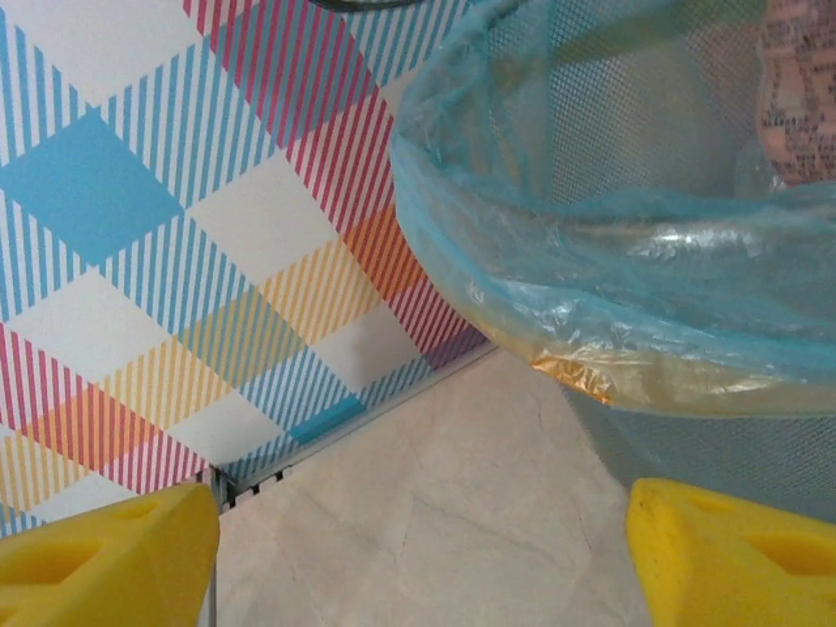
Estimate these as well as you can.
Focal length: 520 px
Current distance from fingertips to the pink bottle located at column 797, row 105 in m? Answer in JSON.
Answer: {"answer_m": 0.316}
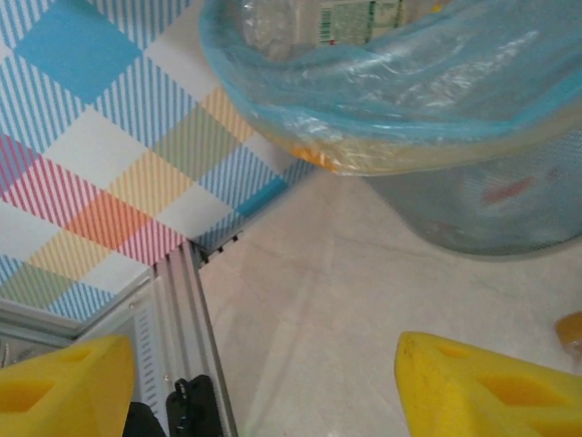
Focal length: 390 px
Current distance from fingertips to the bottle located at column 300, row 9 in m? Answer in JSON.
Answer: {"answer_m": 0.188}
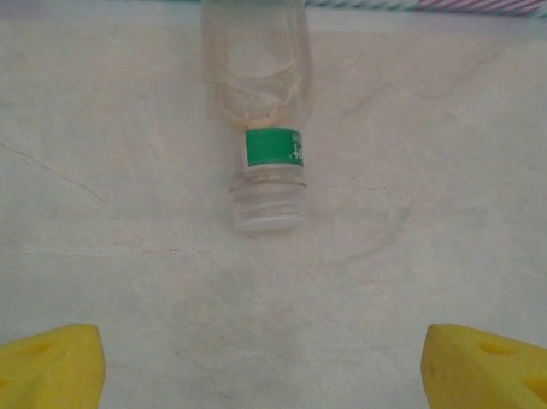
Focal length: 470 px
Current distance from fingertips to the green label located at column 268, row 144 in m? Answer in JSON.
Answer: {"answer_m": 0.152}
